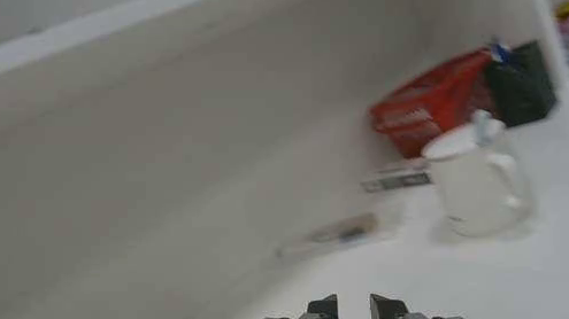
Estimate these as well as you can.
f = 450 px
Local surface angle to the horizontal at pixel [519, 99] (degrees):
84 degrees
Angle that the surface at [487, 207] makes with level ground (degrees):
87 degrees
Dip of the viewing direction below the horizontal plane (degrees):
8 degrees
